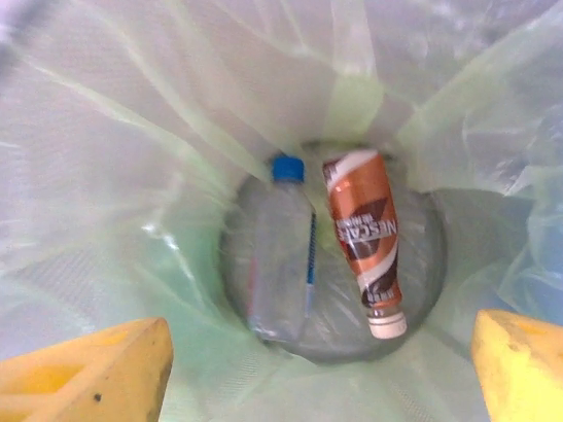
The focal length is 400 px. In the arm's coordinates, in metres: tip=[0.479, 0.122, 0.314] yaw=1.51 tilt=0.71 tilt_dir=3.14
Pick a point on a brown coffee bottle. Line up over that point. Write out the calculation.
Brown coffee bottle: at (364, 238)
Where the gripper would land: (337, 300)
Error right in the image: about 0.026 m
Error up in the image: about 0.052 m
Image right, in the arm's axes = (cos(yaw), sin(yaw)) = (cos(1.51), sin(1.51)) = (0.061, 0.998)
Image up, in the arm's axes = (-sin(yaw), cos(yaw)) = (-0.998, 0.061)
Move = error right * image right + error up * image up = 0.026 * (0.061, 0.998) + 0.052 * (-0.998, 0.061) = (-0.050, 0.029) m
Target = tip + move = (0.479, 0.122) + (-0.050, 0.029) = (0.429, 0.151) m
Length of the move = sqrt((-0.050)^2 + 0.029^2) = 0.058 m
Lined up already (within 0.02 m)? 0.058 >= 0.02, so no
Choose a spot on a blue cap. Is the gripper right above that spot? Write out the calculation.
Blue cap: at (288, 169)
Where the gripper would land: (337, 300)
Error right in the image: about -0.041 m
Error up in the image: about 0.122 m
Image right, in the arm's axes = (cos(yaw), sin(yaw)) = (cos(1.51), sin(1.51)) = (0.061, 0.998)
Image up, in the arm's axes = (-sin(yaw), cos(yaw)) = (-0.998, 0.061)
Move = error right * image right + error up * image up = -0.041 * (0.061, 0.998) + 0.122 * (-0.998, 0.061) = (-0.124, -0.033) m
Target = tip + move = (0.479, 0.122) + (-0.124, -0.033) = (0.355, 0.089) m
Length of the move = sqrt((-0.124)^2 + (-0.033)^2) = 0.128 m
Lined up (within 0.02 m)? 0.128 >= 0.02, so no
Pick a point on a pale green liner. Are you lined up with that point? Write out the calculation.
Pale green liner: at (188, 82)
Where the gripper would land: (337, 300)
Error right in the image: about -0.074 m
Error up in the image: about 0.121 m
Image right, in the arm's axes = (cos(yaw), sin(yaw)) = (cos(1.51), sin(1.51)) = (0.061, 0.998)
Image up, in the arm's axes = (-sin(yaw), cos(yaw)) = (-0.998, 0.061)
Move = error right * image right + error up * image up = -0.074 * (0.061, 0.998) + 0.121 * (-0.998, 0.061) = (-0.125, -0.066) m
Target = tip + move = (0.479, 0.122) + (-0.125, -0.066) = (0.354, 0.056) m
Length of the move = sqrt((-0.125)^2 + (-0.066)^2) = 0.141 m
Lined up (within 0.02 m)? 0.141 >= 0.02, so no
